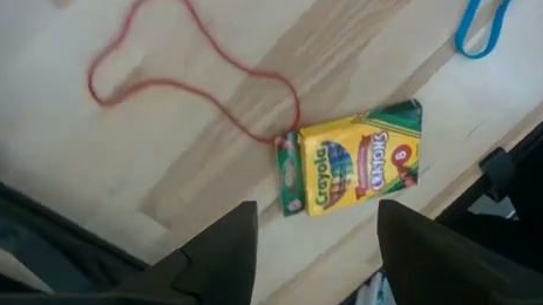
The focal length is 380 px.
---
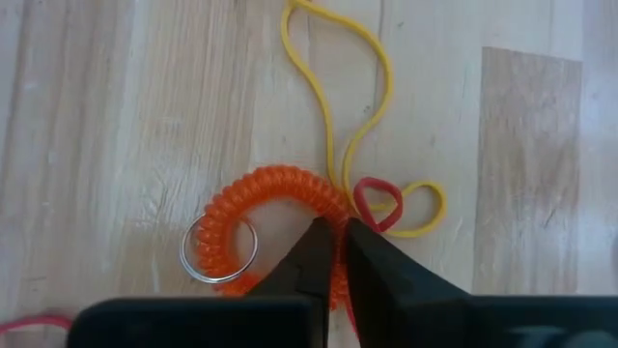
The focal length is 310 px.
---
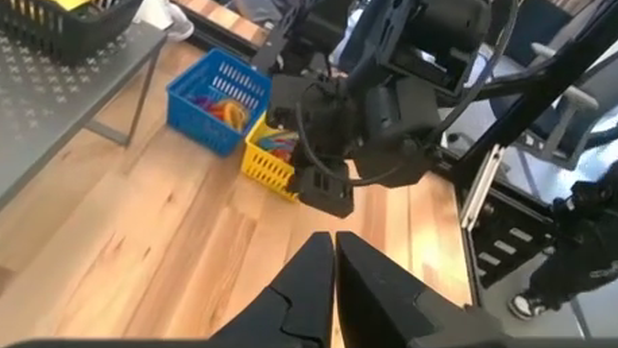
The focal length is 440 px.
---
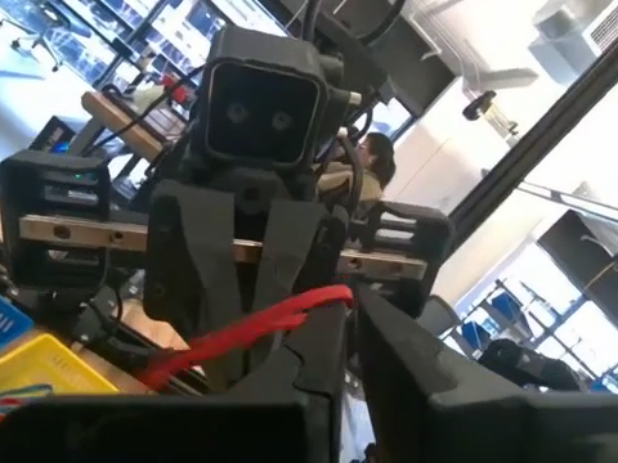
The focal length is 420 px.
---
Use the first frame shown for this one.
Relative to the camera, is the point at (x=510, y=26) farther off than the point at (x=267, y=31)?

Yes

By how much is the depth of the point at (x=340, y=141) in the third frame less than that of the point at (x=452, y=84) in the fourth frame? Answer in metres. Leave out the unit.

3.71

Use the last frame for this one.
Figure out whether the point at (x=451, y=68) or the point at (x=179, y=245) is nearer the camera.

point at (x=179, y=245)

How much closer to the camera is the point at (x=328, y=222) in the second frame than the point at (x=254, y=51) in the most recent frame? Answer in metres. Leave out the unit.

0.07

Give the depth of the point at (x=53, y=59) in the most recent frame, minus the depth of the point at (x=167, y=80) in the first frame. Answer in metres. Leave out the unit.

3.61

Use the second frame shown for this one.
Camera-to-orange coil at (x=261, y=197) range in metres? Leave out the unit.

0.10

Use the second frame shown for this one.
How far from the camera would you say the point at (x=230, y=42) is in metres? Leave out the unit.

0.11

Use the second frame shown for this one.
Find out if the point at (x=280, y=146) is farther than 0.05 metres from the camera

Yes

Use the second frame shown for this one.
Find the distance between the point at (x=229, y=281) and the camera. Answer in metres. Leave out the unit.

0.10

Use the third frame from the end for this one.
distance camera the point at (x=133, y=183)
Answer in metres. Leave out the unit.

0.10

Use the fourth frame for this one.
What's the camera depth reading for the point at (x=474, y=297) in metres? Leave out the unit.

4.19

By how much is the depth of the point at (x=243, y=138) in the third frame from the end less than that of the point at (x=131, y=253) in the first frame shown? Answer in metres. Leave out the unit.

0.16

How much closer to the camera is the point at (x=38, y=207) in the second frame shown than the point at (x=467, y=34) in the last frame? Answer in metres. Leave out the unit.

3.53

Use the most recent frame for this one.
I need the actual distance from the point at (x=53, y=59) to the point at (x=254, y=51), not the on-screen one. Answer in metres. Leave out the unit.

4.59

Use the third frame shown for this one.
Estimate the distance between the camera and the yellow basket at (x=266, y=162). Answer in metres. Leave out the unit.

0.54

